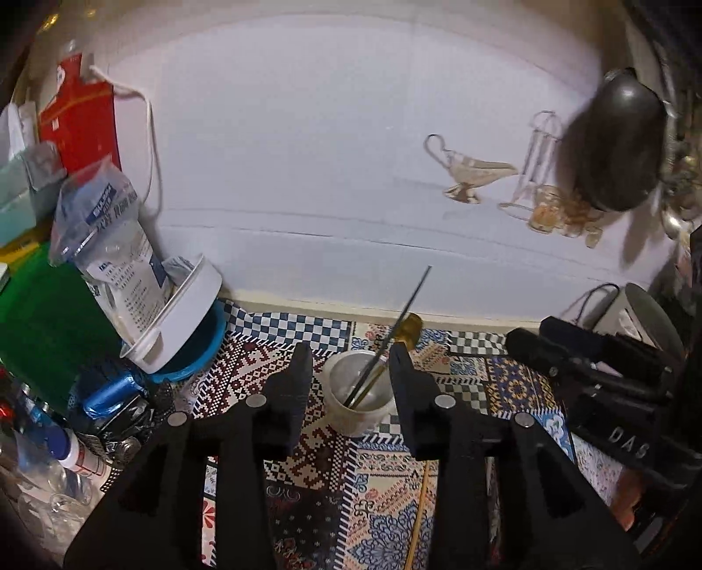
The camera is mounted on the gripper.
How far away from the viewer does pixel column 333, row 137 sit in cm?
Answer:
27.9 cm.
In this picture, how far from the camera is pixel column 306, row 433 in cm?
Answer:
31.5 cm.
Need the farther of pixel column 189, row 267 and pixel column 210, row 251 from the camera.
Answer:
Pixel column 210, row 251.
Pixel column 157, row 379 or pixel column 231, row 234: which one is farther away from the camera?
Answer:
Pixel column 231, row 234.
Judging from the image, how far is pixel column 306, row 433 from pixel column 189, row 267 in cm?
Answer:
26.5 cm.
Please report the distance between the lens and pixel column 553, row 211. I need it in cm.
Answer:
30.9 cm.
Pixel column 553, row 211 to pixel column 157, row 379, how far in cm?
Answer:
61.2 cm.
